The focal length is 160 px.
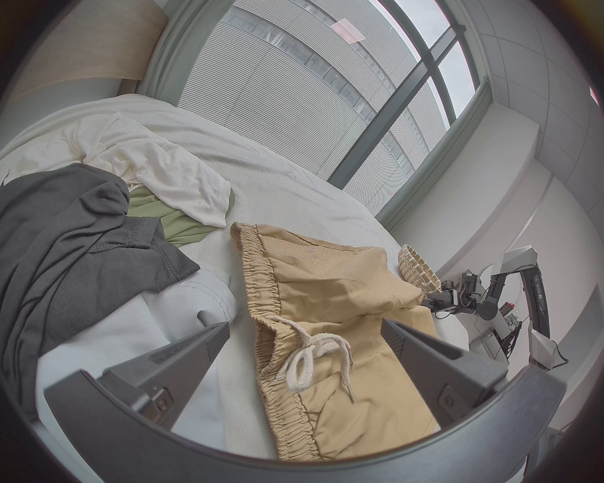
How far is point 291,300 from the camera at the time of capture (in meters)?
0.147

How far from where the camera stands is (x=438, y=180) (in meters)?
1.560

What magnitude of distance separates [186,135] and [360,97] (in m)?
1.314

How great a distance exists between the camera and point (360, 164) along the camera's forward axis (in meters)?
1.289

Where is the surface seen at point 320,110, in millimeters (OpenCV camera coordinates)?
(135, -959, 987)

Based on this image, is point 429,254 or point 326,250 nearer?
point 326,250

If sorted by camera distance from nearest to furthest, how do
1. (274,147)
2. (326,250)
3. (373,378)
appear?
(373,378)
(326,250)
(274,147)

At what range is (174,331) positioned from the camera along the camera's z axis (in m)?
0.081

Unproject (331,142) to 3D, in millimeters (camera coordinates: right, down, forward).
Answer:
(248, -814, 1203)

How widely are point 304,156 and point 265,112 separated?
1.441 ft

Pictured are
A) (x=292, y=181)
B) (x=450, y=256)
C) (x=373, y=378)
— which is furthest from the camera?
(x=450, y=256)

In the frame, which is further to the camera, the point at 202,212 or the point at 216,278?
the point at 202,212

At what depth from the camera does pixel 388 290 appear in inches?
9.13

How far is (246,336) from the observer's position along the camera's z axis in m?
0.132

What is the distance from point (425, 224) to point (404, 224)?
0.260 meters

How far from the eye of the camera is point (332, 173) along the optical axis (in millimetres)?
1412

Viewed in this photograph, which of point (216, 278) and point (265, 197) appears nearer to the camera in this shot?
point (216, 278)

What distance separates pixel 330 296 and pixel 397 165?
1788mm

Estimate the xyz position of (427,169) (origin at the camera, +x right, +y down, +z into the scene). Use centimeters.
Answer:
(137.2, -78.9, 140.5)

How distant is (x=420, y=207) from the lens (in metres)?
1.717

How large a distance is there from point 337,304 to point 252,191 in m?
0.288

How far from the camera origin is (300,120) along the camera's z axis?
1.000 metres

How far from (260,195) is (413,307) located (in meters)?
0.423
